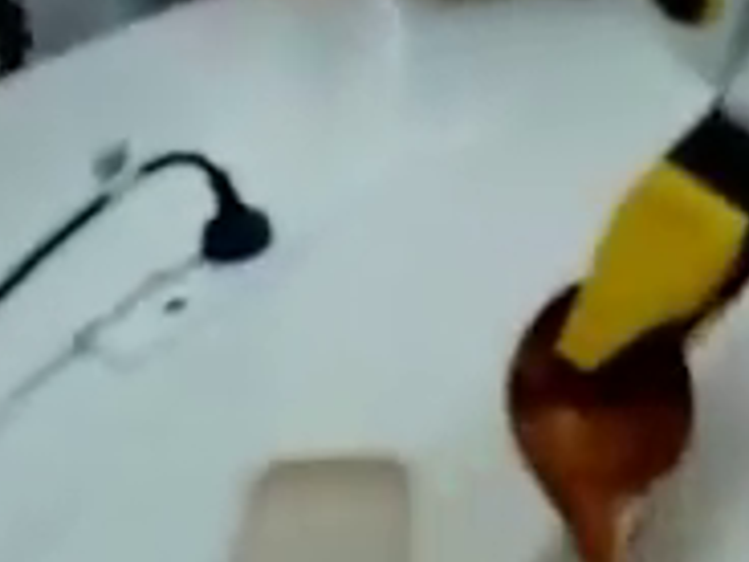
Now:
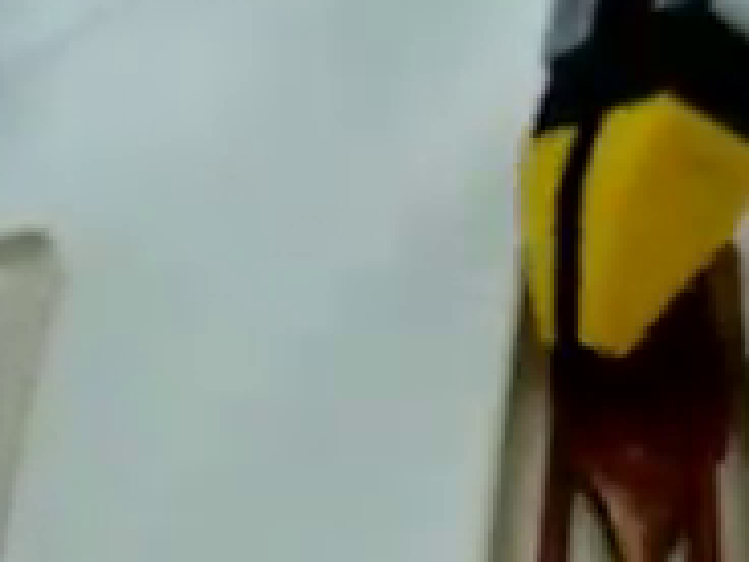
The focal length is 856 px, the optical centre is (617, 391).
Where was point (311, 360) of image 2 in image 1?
out of view
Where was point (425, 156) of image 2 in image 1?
out of view
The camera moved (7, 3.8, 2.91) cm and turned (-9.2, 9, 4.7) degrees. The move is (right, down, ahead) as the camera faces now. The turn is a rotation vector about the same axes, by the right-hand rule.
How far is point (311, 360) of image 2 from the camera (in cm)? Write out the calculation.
In image 1: out of view, so can't triangulate
Depth: about 20.1 cm
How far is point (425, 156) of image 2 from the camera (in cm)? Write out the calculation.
In image 1: out of view, so can't triangulate
Depth: about 26.4 cm
